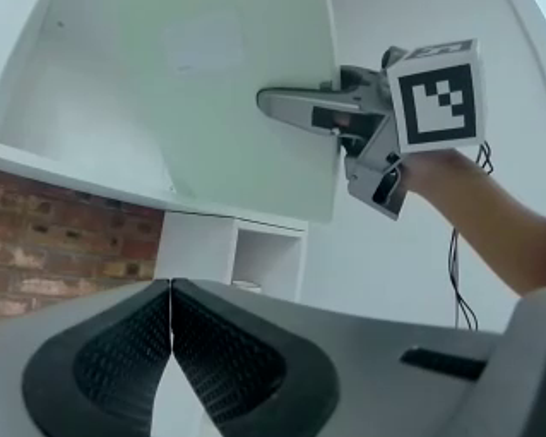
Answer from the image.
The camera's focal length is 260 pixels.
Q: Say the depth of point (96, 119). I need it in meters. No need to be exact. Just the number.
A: 0.44
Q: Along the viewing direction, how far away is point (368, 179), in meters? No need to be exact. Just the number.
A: 0.26
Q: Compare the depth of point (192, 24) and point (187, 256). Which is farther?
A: point (187, 256)
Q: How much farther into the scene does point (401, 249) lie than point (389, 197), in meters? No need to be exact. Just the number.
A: 0.66
